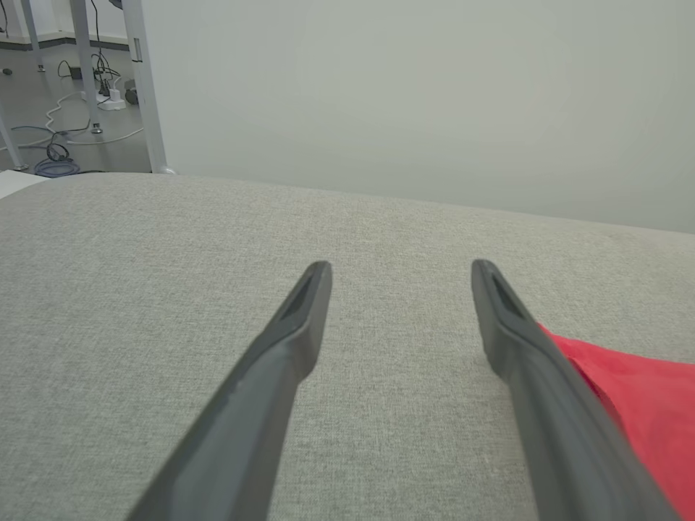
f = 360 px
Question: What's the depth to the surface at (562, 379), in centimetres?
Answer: 6.6 centimetres

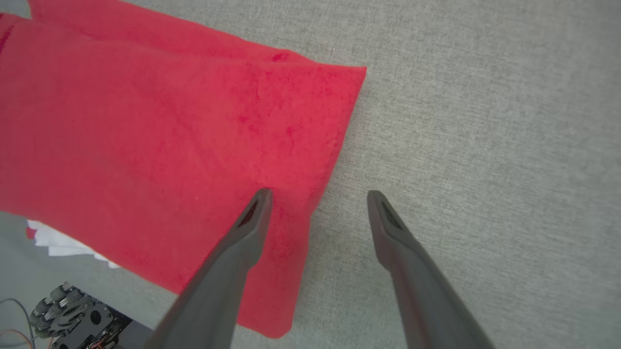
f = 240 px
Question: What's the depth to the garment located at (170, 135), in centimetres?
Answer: 13.9 centimetres

